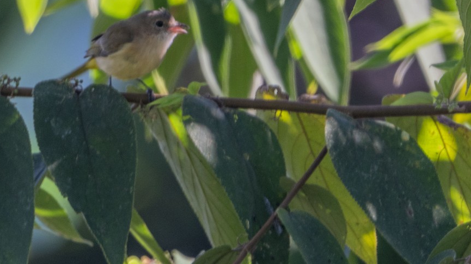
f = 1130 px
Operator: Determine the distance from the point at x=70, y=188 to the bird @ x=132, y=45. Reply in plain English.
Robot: 0.310 m or so.
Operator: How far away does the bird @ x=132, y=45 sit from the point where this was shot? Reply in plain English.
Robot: I'd estimate 0.832 m.
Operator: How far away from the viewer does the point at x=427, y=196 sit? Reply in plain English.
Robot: That's 0.545 m.
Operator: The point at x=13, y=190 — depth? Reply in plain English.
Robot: About 0.532 m from the camera.
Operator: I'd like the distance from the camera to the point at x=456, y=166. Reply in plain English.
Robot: That's 0.581 m.
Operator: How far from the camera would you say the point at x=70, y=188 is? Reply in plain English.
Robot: Depth: 0.531 m.
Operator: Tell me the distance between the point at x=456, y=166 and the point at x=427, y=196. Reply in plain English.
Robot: 0.045 m
